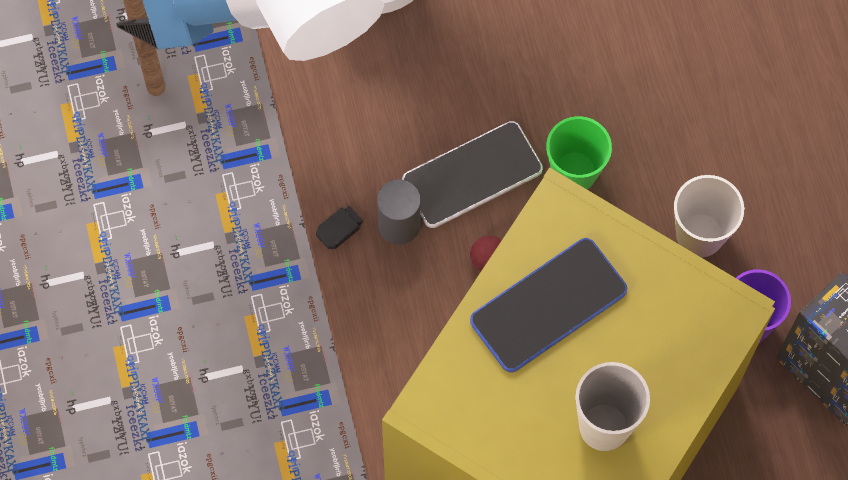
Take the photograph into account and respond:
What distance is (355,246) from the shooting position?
262.7cm

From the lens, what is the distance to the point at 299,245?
11.829 ft

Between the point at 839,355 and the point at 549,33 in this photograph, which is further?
the point at 549,33

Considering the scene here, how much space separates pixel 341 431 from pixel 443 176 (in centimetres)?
94.7

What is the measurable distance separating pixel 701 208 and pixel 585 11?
0.262m

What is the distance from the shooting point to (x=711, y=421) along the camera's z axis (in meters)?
2.425

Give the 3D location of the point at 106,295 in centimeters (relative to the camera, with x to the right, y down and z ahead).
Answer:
(-45.8, 8.0, 358.0)

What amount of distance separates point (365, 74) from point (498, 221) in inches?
8.69

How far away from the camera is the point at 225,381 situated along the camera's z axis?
3.540 metres

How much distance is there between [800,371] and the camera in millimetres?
2556

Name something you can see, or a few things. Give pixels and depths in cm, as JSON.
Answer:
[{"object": "phone", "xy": [474, 173], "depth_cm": 264.5}]

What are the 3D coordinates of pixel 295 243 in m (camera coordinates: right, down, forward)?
(-0.187, 0.005, 3.606)

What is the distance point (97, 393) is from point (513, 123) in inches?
42.96

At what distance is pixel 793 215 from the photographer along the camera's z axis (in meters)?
2.640

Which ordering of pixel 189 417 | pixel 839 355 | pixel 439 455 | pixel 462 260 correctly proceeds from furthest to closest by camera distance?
1. pixel 189 417
2. pixel 462 260
3. pixel 839 355
4. pixel 439 455

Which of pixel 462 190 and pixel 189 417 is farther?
pixel 189 417

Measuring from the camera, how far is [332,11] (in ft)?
7.648

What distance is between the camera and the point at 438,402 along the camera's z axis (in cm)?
227.9
